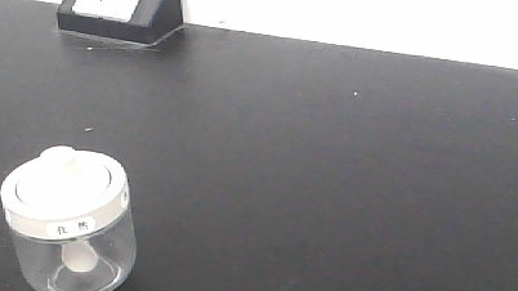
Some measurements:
<question>What depth does the camera see the cream-white lid located at column 68, row 192 at? No need to be exact.</question>
<answer>Maybe 401mm.</answer>
<question>Would the cream-white lid located at column 68, row 192 make it through a 200mm-wide passage? Reply YES or NO.</question>
<answer>YES</answer>
